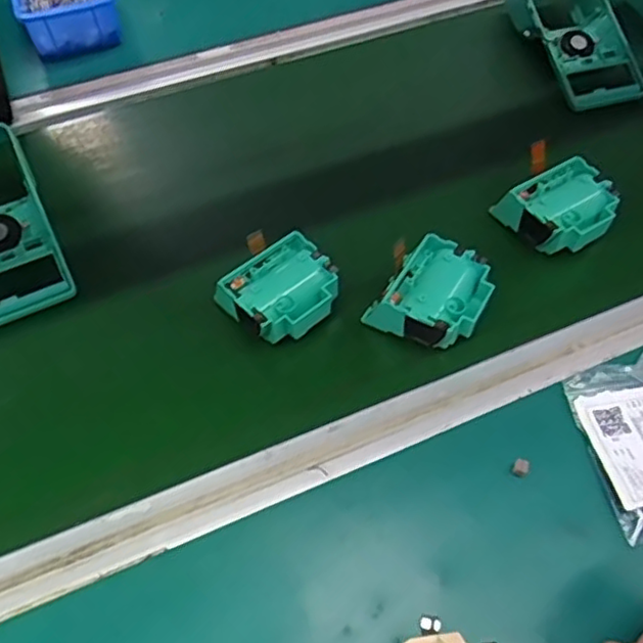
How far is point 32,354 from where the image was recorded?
527 millimetres

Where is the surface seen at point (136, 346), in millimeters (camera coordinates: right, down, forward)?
(-143, 19, 523)

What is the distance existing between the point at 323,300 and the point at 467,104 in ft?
1.029

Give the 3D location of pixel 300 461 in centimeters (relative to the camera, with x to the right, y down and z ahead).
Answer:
(-1.4, 9.1, 43.8)

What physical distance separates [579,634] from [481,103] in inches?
19.22

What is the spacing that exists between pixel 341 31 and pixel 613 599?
611 mm

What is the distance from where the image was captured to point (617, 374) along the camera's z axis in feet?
1.499

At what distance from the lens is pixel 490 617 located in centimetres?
37.6

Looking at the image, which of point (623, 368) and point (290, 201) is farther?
point (290, 201)

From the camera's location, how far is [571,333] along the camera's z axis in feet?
1.565

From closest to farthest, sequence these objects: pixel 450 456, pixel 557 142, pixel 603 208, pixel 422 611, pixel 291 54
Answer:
pixel 422 611
pixel 450 456
pixel 603 208
pixel 557 142
pixel 291 54

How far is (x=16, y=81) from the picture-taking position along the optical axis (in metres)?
0.711

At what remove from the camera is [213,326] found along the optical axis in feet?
1.689

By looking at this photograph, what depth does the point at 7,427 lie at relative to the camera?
0.504 m

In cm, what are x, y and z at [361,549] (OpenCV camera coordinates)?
(2.4, 13.6, 39.8)

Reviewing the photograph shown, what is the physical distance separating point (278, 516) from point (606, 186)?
0.353 m

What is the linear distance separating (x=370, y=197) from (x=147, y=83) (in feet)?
0.829

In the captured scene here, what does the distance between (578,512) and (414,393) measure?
0.127m

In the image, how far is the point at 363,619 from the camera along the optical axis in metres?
0.377

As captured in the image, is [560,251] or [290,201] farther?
[290,201]

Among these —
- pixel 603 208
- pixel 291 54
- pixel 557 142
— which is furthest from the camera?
pixel 291 54

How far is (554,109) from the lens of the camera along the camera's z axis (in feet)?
2.057
